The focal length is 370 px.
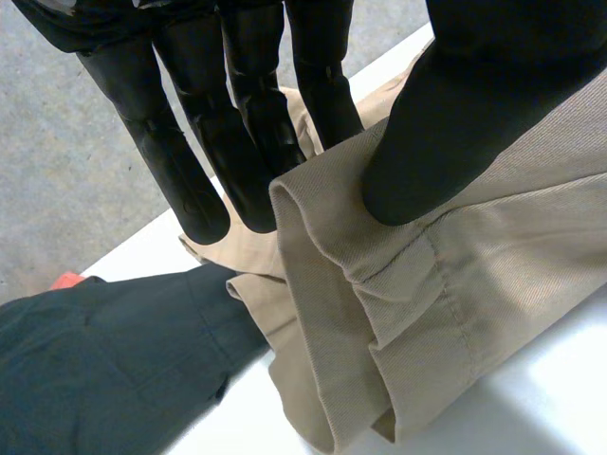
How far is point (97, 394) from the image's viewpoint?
216 mm

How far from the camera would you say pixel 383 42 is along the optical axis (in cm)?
78.6

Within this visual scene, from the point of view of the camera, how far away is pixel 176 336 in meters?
0.226

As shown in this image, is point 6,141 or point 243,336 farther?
point 6,141

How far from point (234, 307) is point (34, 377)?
13.5cm

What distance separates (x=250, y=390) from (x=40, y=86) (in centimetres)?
62.4

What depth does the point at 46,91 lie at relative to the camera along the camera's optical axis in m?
0.589

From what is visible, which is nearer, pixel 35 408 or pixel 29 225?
pixel 35 408

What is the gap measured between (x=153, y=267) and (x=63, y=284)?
0.895ft

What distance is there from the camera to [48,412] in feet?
0.711

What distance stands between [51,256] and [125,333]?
538 mm

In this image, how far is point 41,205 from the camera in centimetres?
62.8

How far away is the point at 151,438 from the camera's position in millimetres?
202

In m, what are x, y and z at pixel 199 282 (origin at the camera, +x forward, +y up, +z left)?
(0.250, -0.035, 0.070)

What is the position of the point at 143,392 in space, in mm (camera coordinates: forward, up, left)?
(212, -93, 92)

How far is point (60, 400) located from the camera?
0.220m

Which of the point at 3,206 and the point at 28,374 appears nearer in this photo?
the point at 28,374
